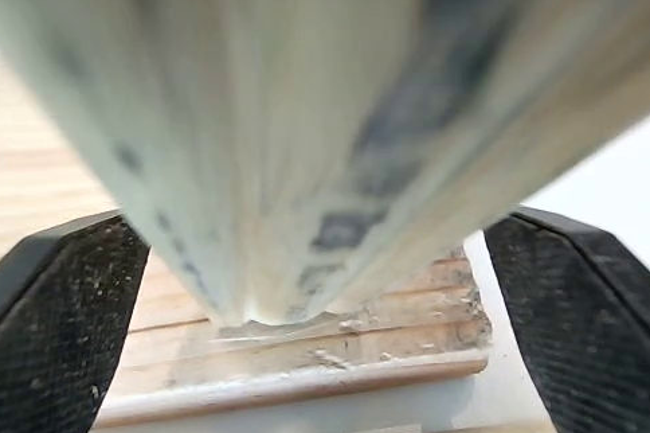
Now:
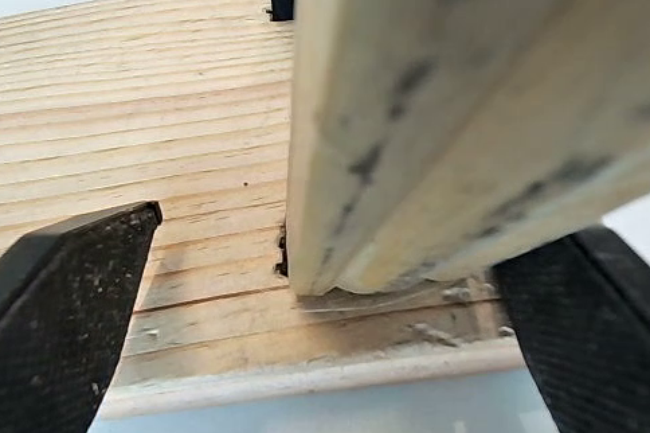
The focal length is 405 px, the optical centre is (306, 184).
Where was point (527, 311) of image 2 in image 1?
on the gripper
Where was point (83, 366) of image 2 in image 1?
on the gripper
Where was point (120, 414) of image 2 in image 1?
hidden
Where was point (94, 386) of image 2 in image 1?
on the gripper
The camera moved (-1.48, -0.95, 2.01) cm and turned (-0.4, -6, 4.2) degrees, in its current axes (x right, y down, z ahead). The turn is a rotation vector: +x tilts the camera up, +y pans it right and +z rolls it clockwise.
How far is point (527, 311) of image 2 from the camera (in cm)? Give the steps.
In image 1: it moves with the camera, so can't triangulate
Depth ≈ 7.3 cm
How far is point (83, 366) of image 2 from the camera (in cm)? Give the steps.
In image 1: it moves with the camera, so can't triangulate
Depth ≈ 6.8 cm
